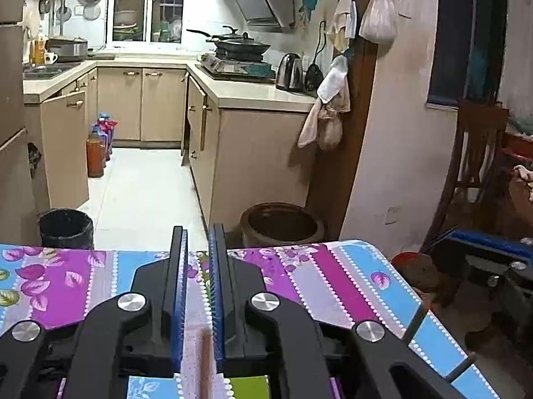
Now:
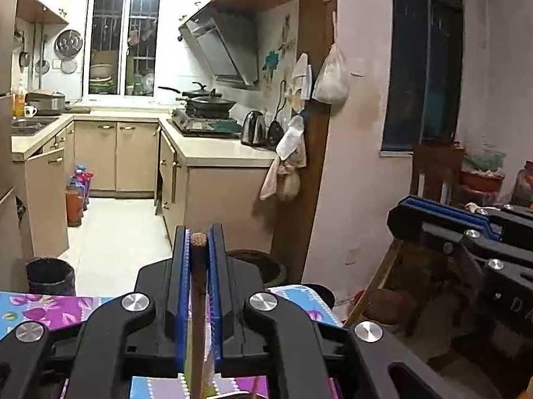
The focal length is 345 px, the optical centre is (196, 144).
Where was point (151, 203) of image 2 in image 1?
[178, 153]
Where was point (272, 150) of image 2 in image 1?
[310, 94]
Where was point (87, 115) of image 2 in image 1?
[111, 62]
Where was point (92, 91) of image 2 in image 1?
[116, 38]
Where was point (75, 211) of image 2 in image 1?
[96, 161]
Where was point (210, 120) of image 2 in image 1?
[242, 63]
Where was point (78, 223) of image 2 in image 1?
[99, 174]
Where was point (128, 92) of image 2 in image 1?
[154, 39]
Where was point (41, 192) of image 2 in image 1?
[58, 139]
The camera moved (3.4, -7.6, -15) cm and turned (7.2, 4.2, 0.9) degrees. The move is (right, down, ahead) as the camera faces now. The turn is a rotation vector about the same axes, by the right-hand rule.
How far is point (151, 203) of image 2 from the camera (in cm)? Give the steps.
Match in image 1: (178, 153)
Lens distortion: small
Without the rotation = (178, 153) rotated by (-7.2, -4.2, -0.9) degrees = (153, 197)
Shift in y = 197 − 203 = -6 px, too small to triangulate
Depth ≈ 314.9 cm
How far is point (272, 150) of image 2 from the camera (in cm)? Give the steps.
Match in image 1: (310, 94)
Lens distortion: too large to triangulate
Depth ≈ 194.9 cm
